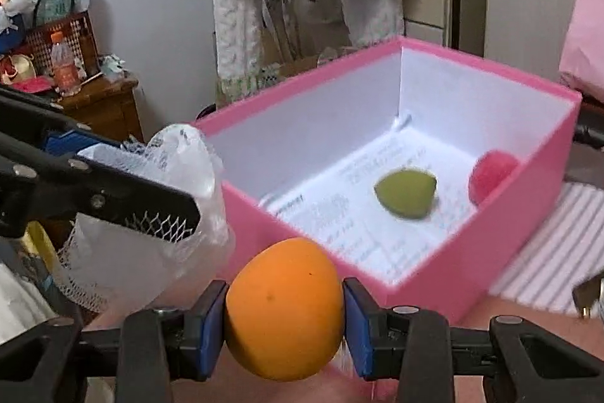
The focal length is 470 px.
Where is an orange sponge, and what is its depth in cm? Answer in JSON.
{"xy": [285, 308], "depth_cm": 12.0}
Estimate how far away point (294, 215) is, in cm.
40.9
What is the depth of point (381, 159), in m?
0.470
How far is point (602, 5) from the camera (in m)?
0.730
